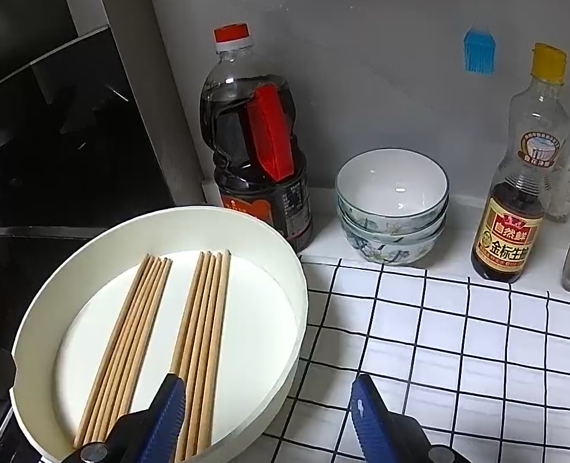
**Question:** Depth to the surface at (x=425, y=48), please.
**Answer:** 0.323 m

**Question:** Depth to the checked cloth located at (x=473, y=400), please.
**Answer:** 0.262 m

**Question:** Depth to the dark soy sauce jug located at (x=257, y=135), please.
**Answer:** 0.343 m

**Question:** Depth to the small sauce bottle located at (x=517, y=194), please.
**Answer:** 0.299 m

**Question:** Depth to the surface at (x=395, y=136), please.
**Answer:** 0.401 m

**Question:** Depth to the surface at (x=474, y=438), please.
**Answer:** 0.236 m

